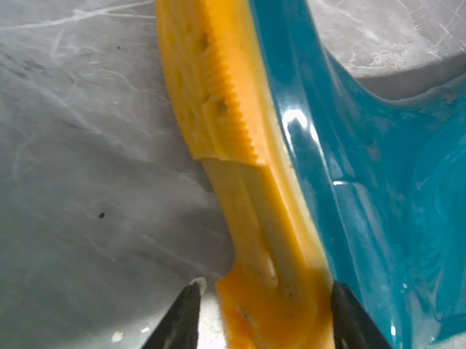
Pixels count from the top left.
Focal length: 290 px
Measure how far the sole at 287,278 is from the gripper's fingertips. About 8 millimeters from the sole at 287,278.
